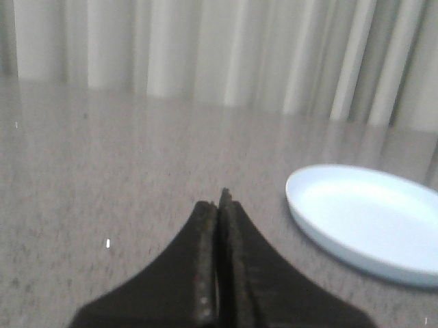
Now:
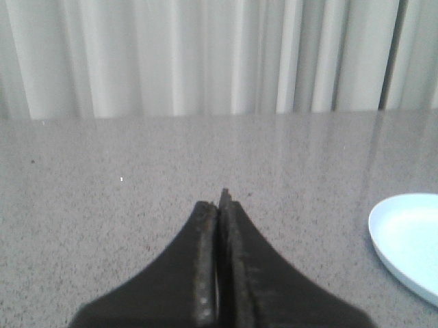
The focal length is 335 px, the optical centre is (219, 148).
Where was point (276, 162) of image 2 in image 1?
[330, 153]
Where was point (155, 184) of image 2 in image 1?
[203, 149]
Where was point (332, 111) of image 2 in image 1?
[390, 125]
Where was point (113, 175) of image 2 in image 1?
[162, 136]
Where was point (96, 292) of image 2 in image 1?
[137, 219]
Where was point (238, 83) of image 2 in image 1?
[295, 79]
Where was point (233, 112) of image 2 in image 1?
[285, 110]
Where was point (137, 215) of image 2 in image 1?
[183, 169]
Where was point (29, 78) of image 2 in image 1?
[95, 45]
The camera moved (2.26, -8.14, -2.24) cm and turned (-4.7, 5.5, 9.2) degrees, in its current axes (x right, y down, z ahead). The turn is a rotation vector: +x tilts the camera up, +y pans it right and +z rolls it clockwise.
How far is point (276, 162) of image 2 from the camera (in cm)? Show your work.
Same point in image 1: (330, 153)
Lens distortion: small
With the camera's turn undone = (330, 153) rotated by (4.7, -5.5, -9.2) degrees = (293, 111)
Disparity in y = 111 - 162 = -51 px
Pixels from centre = 111 - 148 = -37 px
Depth = (focal length * move down - pixels from centre * move ahead) / disparity = (335 * (-8.14) - (-37) * (-2.24)) / (-51) = (-2726.9 - 82.88) / (-51) = -2809.78 / (-51) = 55.1 cm
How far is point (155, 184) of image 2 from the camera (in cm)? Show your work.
Same point in image 1: (203, 149)
Lens distortion: small
With the camera's turn undone = (203, 149) rotated by (4.7, -5.5, -9.2) degrees = (169, 127)
Disparity in y = 127 - 184 = -57 px
Pixels from centre = 127 - 148 = -21 px
Depth = (focal length * move down - pixels from centre * move ahead) / disparity = (335 * (-8.14) - (-21) * (-2.24)) / (-57) = (-2726.9 - 47.04) / (-57) = -2773.94 / (-57) = 48.7 cm
